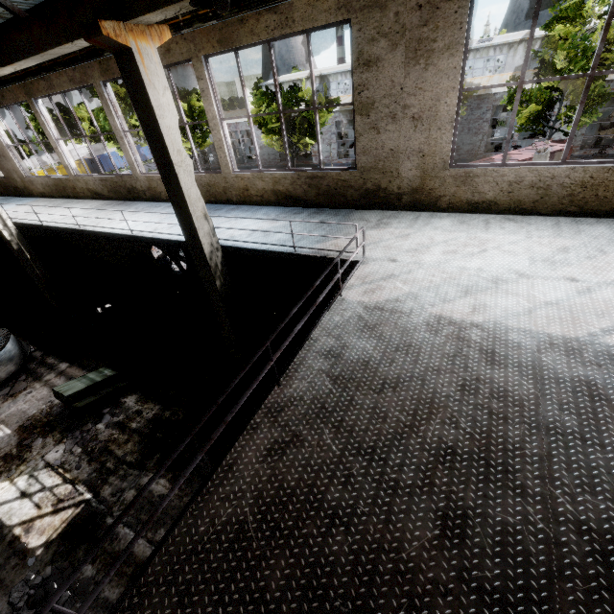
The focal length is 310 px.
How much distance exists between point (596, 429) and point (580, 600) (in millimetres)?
1346

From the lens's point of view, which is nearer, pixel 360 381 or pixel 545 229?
pixel 360 381

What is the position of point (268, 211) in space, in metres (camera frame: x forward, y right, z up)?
(8.49, -1.07, 2.64)

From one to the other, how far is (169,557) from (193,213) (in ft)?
17.9

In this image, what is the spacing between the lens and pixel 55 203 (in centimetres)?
1307

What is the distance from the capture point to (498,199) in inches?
244

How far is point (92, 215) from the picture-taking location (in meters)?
10.7

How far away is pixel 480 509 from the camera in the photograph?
2266 mm

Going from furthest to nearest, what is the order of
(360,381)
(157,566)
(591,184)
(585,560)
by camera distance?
(591,184) > (360,381) > (157,566) > (585,560)

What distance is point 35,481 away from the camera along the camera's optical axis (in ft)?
24.0

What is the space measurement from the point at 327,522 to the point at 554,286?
4243 mm

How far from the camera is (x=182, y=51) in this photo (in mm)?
7398

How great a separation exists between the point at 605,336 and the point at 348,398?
2.97m

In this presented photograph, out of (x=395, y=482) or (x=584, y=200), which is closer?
(x=395, y=482)

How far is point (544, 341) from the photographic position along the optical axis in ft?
11.4

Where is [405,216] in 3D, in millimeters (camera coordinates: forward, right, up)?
(6941, 2223, 2050)

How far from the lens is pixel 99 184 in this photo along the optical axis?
39.1ft

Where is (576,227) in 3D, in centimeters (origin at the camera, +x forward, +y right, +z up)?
(548, 481, 141)

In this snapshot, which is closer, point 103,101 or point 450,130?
point 450,130

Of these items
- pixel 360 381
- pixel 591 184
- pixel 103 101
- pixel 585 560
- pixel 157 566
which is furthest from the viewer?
pixel 103 101

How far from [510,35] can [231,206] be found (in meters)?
48.7

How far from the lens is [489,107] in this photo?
71.2 ft

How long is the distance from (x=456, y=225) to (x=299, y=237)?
10.6ft
